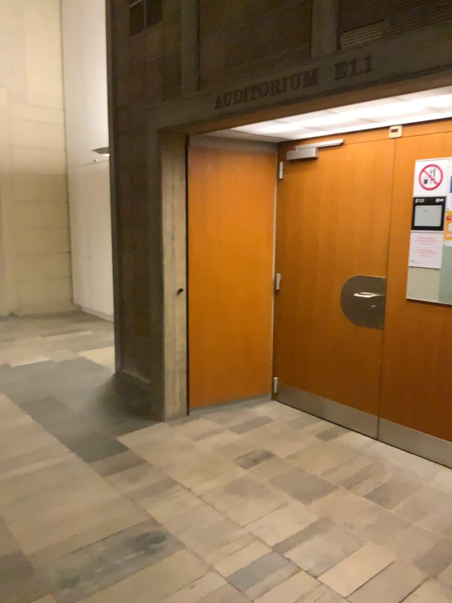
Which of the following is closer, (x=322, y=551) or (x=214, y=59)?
(x=322, y=551)

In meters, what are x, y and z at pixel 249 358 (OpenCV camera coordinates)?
(0.20, 0.52, 4.16)

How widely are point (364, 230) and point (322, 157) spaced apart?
65 cm

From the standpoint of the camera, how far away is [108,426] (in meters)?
3.61

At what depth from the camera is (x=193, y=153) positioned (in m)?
3.65

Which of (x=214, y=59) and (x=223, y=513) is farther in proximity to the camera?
(x=214, y=59)

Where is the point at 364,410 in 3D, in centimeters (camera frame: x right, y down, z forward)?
(99, 82, 357)

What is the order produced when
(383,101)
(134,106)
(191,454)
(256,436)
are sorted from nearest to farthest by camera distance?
(383,101) < (191,454) < (256,436) < (134,106)

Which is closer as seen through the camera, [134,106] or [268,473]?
[268,473]

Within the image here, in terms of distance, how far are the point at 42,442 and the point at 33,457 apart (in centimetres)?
19

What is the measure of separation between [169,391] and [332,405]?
1.23 m

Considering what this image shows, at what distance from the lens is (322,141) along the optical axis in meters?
3.61

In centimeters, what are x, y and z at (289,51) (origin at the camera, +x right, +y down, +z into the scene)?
(37, -140, 288)

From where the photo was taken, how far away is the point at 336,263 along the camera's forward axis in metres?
3.64

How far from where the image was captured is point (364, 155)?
3373 millimetres

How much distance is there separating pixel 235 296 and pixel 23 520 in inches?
84.6

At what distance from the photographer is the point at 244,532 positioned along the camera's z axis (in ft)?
7.97

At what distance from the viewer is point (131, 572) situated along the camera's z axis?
214 cm

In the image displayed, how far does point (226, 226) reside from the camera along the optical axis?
152 inches

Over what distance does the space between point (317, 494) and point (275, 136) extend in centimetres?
240

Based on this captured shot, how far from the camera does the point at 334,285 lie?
3674 mm

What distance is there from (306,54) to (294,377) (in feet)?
7.84

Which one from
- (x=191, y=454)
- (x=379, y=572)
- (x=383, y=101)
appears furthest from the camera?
(x=191, y=454)
